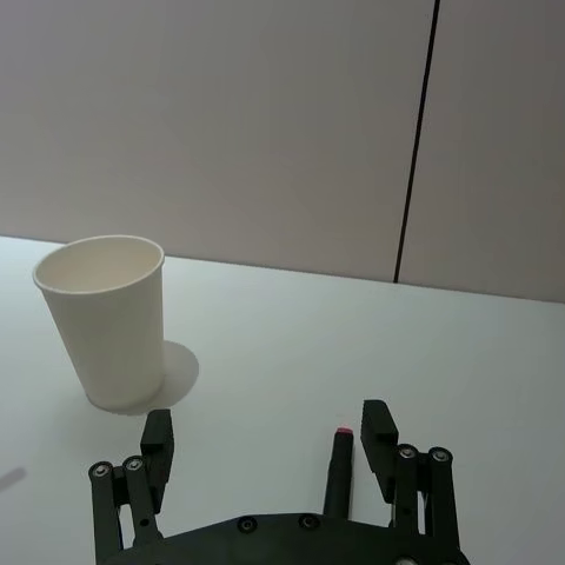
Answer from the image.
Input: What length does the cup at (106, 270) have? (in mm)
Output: 132
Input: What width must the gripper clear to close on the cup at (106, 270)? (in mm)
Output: 71
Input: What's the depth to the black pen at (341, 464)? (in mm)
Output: 294
